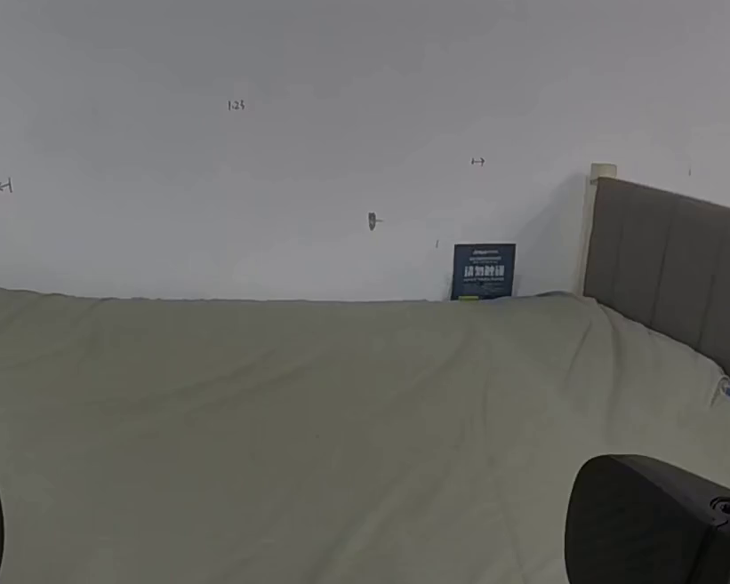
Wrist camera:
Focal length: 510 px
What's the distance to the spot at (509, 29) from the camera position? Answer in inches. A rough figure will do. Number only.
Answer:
46
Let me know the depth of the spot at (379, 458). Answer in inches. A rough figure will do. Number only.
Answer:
26
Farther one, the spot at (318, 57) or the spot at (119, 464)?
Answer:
spot at (318, 57)
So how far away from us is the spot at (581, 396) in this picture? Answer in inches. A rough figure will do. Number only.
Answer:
31
